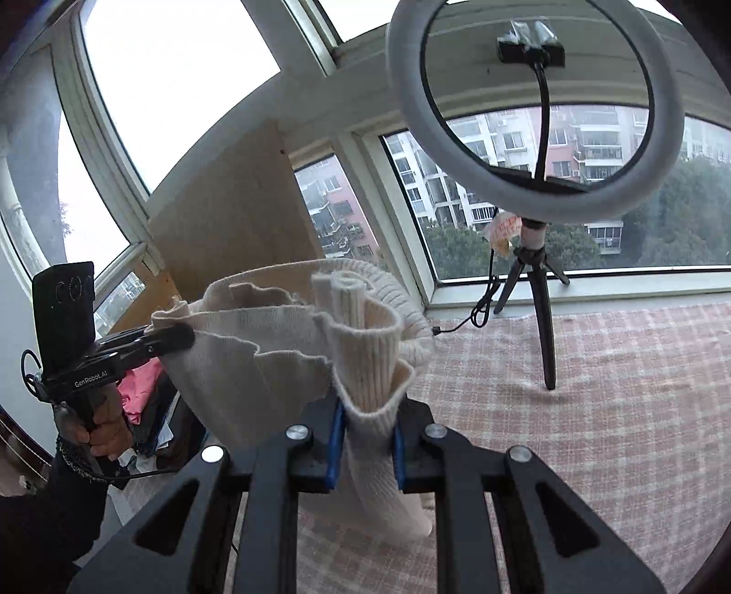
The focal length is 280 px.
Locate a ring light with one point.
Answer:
[539, 115]

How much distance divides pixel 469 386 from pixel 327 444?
1.078 ft

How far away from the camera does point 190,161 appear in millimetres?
387

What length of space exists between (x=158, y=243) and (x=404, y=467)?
78.6 centimetres

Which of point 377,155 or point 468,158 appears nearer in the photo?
point 468,158

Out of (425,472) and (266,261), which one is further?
(266,261)

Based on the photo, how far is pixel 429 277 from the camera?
1.653ft

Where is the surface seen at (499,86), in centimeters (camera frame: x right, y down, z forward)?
(12.8, -21.1, 18.7)

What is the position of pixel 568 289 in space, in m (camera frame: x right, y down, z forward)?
(0.334, -0.027, 0.382)

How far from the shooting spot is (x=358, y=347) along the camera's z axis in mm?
95

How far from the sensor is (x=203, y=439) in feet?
1.515

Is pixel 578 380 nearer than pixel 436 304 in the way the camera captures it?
Yes

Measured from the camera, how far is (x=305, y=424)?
0.276ft

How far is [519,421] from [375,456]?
28.3 centimetres

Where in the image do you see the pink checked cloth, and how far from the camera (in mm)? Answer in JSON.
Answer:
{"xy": [594, 388], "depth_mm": 265}

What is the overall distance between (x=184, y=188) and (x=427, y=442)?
578mm

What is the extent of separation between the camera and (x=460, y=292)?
485 millimetres

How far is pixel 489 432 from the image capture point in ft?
0.977

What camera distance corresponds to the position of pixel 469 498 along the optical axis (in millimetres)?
50
